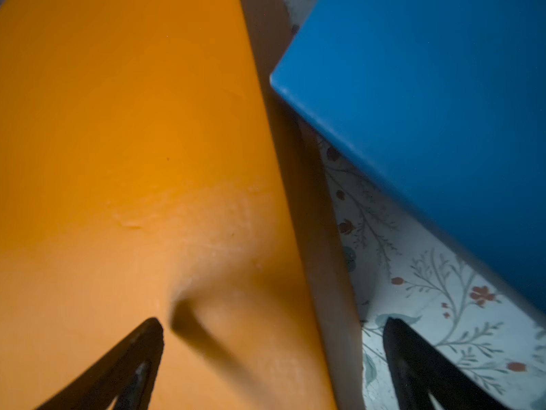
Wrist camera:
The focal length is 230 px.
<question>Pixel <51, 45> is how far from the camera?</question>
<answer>around 11.7 centimetres</answer>
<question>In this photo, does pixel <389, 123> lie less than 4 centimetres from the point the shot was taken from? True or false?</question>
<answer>false</answer>
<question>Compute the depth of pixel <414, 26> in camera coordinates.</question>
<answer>around 5.9 centimetres</answer>
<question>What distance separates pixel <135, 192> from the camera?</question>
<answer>around 10.2 centimetres</answer>
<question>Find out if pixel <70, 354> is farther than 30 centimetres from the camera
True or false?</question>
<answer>false</answer>
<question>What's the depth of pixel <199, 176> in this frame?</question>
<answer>around 8.9 centimetres</answer>
